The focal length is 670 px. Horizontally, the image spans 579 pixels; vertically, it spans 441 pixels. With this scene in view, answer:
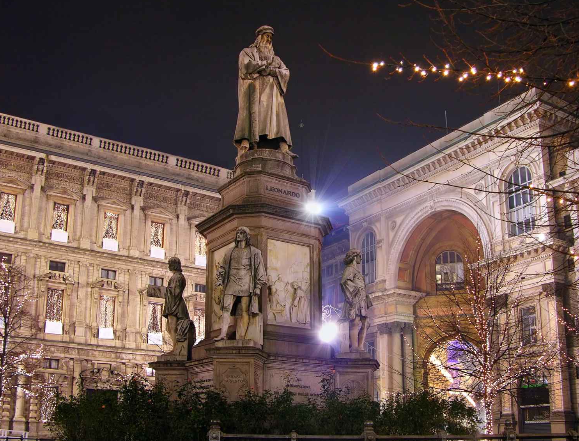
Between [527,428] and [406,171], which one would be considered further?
[406,171]

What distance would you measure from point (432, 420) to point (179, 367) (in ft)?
18.3

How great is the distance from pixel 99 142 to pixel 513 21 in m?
43.7

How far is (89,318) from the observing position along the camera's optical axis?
43262 mm

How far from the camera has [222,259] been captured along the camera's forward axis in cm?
1443

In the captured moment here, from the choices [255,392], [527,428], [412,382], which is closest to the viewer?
[255,392]

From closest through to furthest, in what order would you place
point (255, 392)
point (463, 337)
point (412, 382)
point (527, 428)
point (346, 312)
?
1. point (255, 392)
2. point (346, 312)
3. point (463, 337)
4. point (527, 428)
5. point (412, 382)

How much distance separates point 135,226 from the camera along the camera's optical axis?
46.8m

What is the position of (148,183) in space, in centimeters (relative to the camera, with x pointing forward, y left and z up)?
(4762, 999, 260)

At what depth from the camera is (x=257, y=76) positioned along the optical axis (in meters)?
16.7

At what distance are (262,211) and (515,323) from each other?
22800mm

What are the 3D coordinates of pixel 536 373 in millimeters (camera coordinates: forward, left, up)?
(30770, -11388, -7059)

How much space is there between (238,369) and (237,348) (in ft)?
1.28

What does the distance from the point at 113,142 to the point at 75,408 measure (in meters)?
37.9

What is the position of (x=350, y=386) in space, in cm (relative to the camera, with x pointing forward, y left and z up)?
(1419, -129, -353)

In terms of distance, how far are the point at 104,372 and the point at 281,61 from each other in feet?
102

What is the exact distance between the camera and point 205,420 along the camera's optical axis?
1096 cm

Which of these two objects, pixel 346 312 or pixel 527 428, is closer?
pixel 346 312

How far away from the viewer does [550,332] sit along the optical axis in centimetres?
3368

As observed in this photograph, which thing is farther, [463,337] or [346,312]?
[463,337]

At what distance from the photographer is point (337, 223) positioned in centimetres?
5892

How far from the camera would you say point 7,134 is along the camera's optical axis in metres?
44.3

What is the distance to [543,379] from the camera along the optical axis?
109 ft
